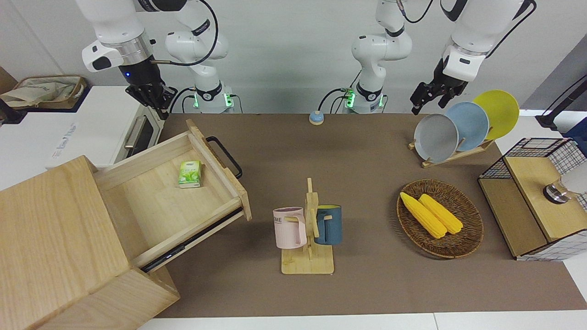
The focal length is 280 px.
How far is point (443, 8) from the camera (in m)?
0.631
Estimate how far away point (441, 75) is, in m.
0.680
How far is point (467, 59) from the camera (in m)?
0.606
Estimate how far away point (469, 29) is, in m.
0.576
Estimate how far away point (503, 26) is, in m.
0.552
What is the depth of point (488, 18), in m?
0.543
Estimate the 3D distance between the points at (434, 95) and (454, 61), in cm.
12.6
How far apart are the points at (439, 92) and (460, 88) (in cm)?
8.3
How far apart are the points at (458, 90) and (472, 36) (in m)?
0.205
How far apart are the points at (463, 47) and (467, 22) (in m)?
0.050
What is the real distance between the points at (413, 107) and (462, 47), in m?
0.196
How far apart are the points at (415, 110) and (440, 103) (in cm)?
9.9
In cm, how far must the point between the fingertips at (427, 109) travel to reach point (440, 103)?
4.4
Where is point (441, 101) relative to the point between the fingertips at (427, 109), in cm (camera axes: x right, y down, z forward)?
4.1, -2.1, 0.1
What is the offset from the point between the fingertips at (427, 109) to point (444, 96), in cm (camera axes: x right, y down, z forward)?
4.1, -3.3, -1.6
